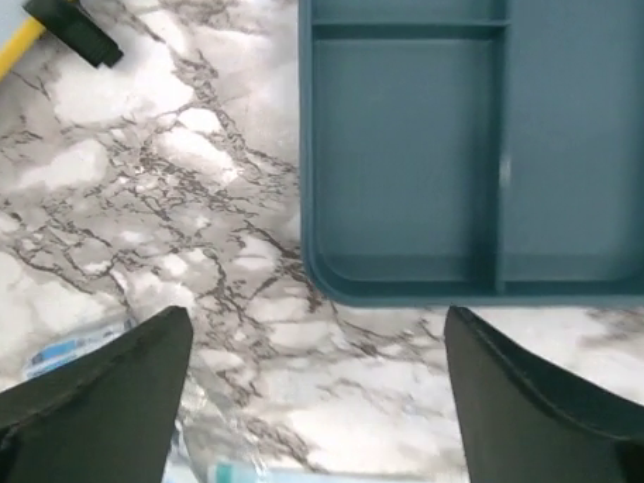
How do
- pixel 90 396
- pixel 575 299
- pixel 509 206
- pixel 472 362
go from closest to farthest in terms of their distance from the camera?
pixel 90 396, pixel 472 362, pixel 575 299, pixel 509 206

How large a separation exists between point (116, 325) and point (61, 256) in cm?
3.8

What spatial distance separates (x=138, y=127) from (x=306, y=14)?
0.285 ft

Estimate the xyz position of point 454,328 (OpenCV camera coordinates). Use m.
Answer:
(0.032, 0.021, 0.134)

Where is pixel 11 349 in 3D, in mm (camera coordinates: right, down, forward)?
(-139, 49, 251)

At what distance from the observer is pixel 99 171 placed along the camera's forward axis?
0.789 feet

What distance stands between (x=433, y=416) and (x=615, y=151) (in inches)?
5.58

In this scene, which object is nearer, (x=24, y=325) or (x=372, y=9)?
(x=372, y=9)

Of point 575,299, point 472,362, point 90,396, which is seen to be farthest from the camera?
point 575,299

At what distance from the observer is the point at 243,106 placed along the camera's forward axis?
235 millimetres

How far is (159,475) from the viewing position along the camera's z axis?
4.84 inches

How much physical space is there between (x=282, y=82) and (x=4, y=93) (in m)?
0.118

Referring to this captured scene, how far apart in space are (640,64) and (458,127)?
0.081 m

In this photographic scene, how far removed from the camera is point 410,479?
0.253 m

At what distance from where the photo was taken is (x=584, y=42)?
0.227 meters

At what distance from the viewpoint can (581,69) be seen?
22.9cm

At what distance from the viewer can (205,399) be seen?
252mm

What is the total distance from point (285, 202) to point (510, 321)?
113 millimetres

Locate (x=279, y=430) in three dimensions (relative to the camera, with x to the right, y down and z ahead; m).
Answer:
(-0.019, 0.087, 0.253)

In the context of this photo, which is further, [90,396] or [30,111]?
[30,111]

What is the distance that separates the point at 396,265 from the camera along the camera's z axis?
0.791ft

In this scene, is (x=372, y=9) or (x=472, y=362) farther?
(x=372, y=9)

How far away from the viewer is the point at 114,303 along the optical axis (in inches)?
9.74
